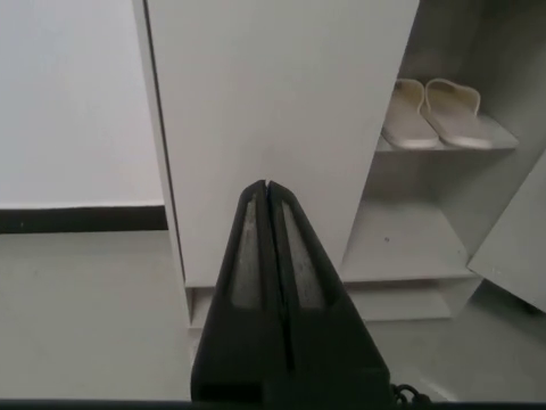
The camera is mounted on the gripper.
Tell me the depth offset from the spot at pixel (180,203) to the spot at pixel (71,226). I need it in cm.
~32.7 cm.
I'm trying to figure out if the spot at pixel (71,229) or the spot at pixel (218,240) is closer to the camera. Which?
The spot at pixel (218,240).
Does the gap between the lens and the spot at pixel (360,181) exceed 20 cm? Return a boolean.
True
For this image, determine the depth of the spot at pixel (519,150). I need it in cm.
~51.0 cm.
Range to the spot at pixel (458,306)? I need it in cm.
~64.6 cm.
